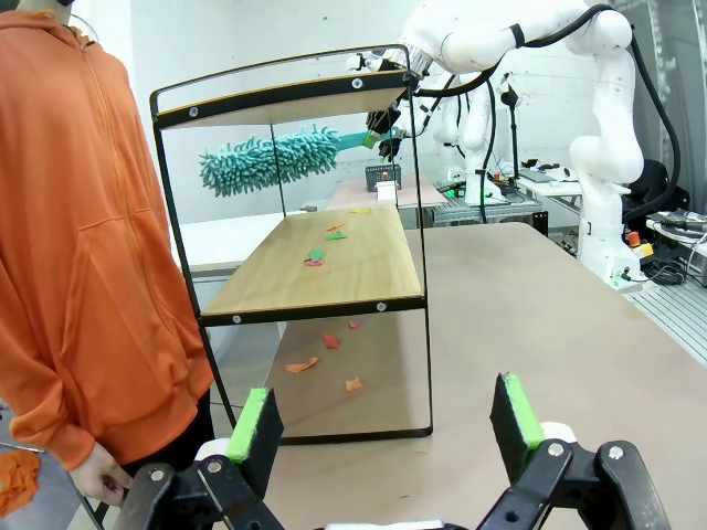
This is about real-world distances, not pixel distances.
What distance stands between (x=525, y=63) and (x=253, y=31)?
252.7 centimetres

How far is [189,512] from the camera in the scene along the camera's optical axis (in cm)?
8.7

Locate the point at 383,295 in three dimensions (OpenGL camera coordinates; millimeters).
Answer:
(25, -20, -335)

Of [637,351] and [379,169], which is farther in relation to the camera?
[379,169]

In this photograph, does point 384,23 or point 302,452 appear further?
point 384,23

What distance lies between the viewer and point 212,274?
1.087m

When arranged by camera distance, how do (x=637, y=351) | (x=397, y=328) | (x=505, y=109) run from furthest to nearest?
(x=505, y=109)
(x=397, y=328)
(x=637, y=351)

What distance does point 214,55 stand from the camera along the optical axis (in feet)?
8.837

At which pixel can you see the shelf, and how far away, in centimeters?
[320, 266], 42.2 centimeters

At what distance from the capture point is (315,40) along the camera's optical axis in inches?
125.82

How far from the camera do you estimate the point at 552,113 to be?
330.5 centimetres

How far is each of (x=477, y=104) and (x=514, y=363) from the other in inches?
67.59

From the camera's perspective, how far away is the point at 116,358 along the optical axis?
0.449 m

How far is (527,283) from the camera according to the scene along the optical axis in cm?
70.6

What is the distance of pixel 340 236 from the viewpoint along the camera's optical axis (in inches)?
20.88

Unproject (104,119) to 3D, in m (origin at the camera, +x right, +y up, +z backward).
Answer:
(-0.351, 0.213, -0.457)

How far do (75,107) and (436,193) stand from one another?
1937mm

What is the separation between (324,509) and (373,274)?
0.225 m
